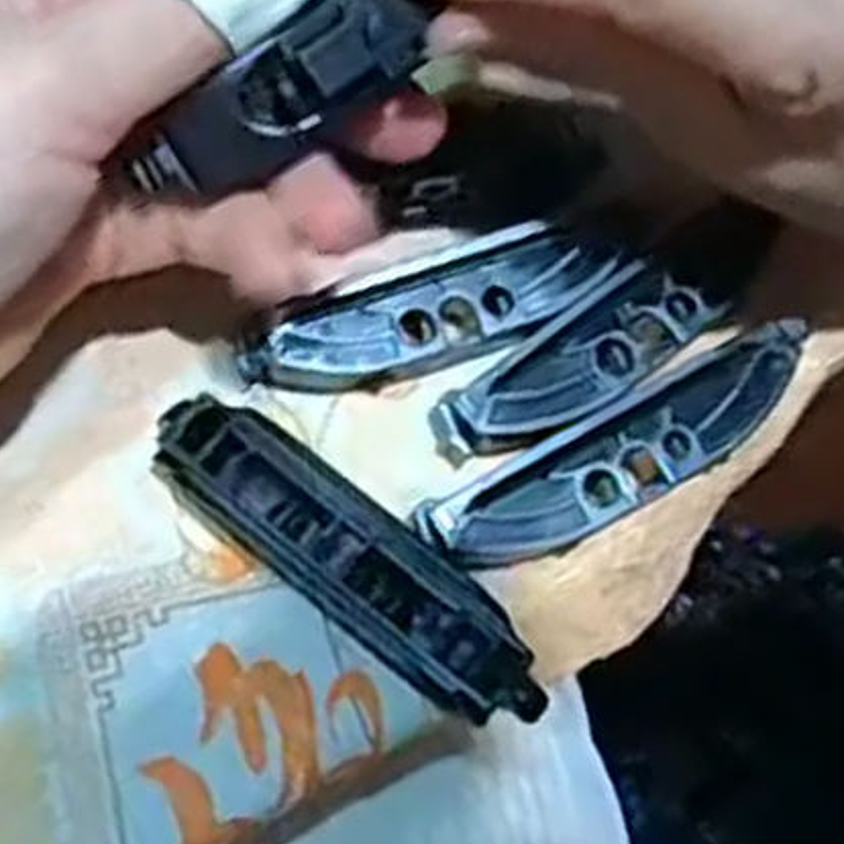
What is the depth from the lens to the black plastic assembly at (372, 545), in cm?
28.4
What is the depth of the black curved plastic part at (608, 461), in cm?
29.2
